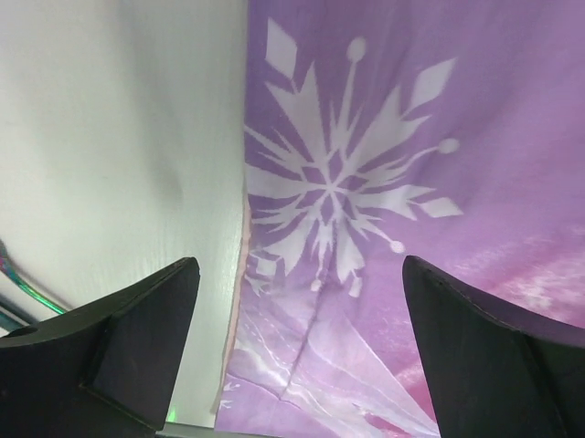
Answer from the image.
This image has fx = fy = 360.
The distance from the camera to the white snowflake at <337, 182> comes out to sixteen centimetres.
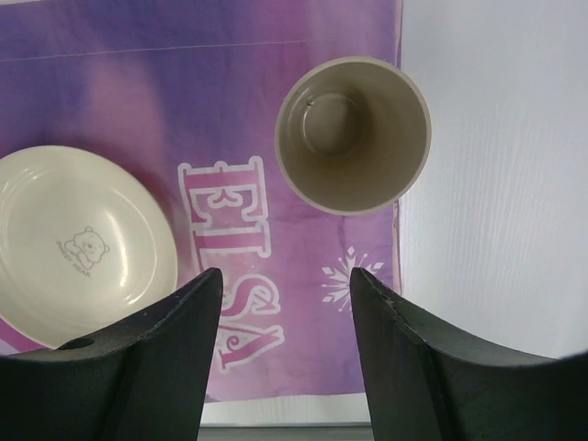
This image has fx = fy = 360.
The distance from the camera to the empty cup at <354, 133> comes out to thirty-two centimetres.
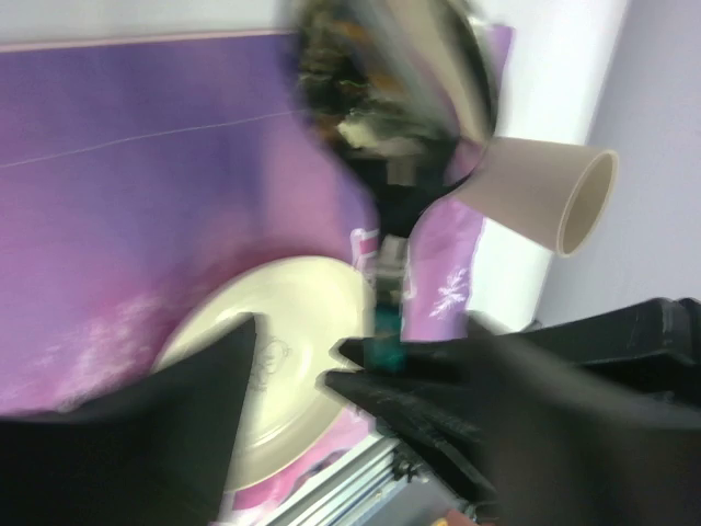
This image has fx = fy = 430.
The distance from the camera to the spot at pixel <576, 258> comes out to seventy-two centimetres.
